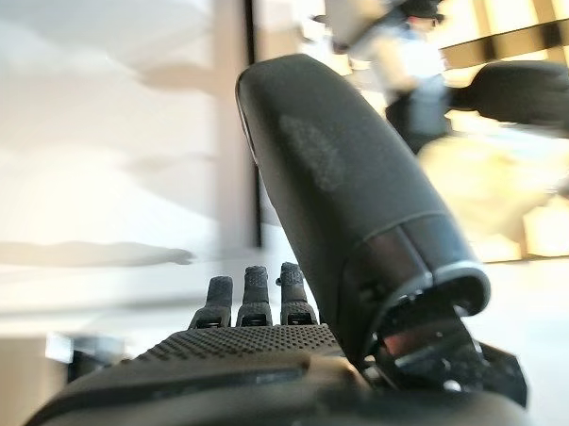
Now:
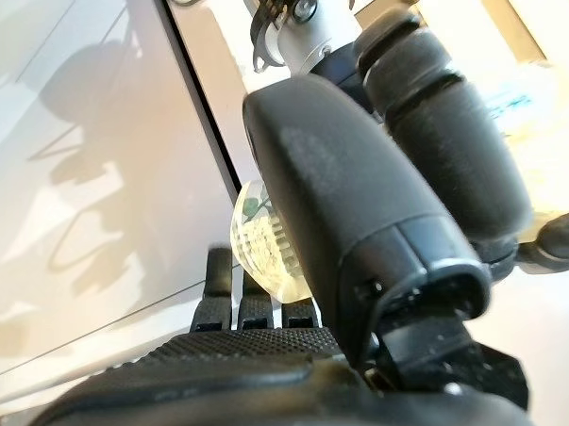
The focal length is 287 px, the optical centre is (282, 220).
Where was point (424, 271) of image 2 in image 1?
on the gripper
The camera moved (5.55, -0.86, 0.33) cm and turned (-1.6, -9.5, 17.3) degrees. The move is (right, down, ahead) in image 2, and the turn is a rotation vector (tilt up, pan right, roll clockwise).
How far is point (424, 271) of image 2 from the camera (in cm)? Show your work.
In image 1: it moves with the camera, so can't triangulate
Estimated depth: about 4.0 cm
